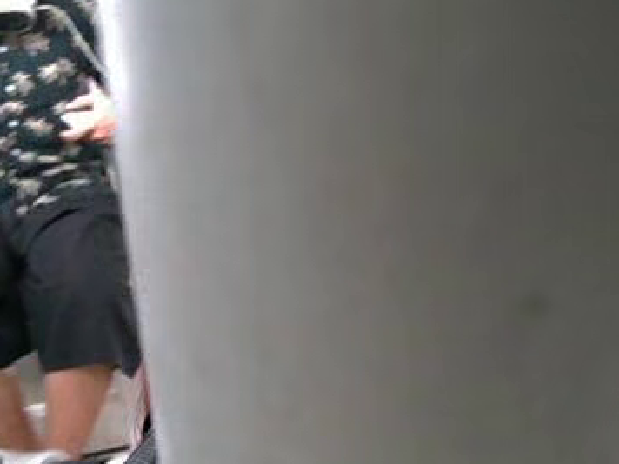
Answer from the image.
Please compare the leg seen at (491, 299) and the seated person seen at (6, 141) and say which is nearer to the camera. the leg
How much further from the lens than the spot at (256, 324) is the spot at (11, 185) in inches? 52.6 inches
Need the farther of the spot at (0, 122) and the spot at (263, 318) from the camera. the spot at (0, 122)
Along the viewing direction, how far away is the spot at (327, 63) in inches? 1.7 inches
How far off is the spot at (256, 278) from whoever took this picture in inches? 2.0 inches
How far away from the viewer does the spot at (489, 393) sit in inches? 1.9 inches
What is the Euclidean distance between the spot at (256, 324) and the seated person seen at (6, 141) in inches? 58.1 inches
